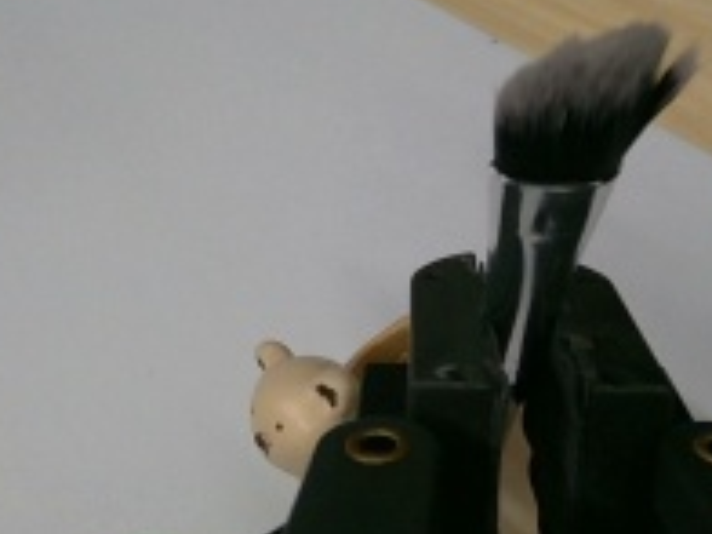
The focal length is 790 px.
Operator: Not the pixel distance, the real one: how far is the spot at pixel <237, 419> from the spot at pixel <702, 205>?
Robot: Looks like 19 centimeters.
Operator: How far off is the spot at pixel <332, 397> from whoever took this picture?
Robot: It's 17 centimeters away.
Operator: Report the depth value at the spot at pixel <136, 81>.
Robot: It's roughly 39 centimeters from the lens.
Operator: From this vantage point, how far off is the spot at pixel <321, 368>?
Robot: The spot at pixel <321, 368> sits about 17 centimeters away.
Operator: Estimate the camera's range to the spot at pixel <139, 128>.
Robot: Its depth is about 38 centimeters.
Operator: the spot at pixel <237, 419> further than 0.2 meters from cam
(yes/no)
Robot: yes
